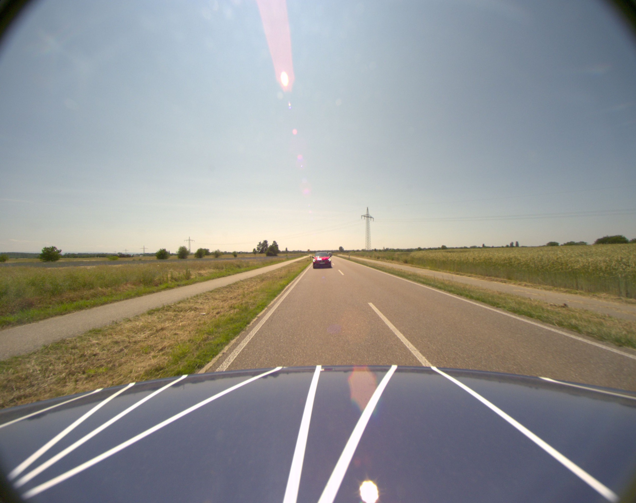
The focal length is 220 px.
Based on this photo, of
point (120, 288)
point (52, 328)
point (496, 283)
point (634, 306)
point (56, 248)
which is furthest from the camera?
point (56, 248)

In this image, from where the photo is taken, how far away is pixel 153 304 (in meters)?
8.51

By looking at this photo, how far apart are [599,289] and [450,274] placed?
851 cm

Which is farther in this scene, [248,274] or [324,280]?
[248,274]

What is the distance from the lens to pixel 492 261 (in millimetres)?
14818

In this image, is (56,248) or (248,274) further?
(56,248)

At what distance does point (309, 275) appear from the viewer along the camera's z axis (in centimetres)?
1589

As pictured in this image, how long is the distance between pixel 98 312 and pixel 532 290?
17.8m

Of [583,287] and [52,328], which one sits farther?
[583,287]

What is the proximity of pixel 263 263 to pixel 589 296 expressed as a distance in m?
31.3

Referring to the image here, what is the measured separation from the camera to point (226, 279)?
16572 mm

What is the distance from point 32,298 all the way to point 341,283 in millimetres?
11288

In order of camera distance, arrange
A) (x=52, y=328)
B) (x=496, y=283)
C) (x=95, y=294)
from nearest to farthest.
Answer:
(x=52, y=328) < (x=95, y=294) < (x=496, y=283)

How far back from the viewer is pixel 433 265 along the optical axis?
2219cm

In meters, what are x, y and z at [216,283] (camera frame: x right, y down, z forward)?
(-6.76, 1.93, 14.69)

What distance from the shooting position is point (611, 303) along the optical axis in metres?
7.75

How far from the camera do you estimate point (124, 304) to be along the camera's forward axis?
8.96 m

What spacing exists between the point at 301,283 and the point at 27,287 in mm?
10312

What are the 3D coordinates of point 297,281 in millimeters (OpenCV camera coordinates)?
(-1268, 1611, 13117)

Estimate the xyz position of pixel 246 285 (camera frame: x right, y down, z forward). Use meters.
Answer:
(-4.20, 1.84, 12.91)

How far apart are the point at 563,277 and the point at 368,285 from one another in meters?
9.08

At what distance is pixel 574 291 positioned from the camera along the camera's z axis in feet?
32.2

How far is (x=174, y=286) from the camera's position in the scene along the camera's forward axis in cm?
1262
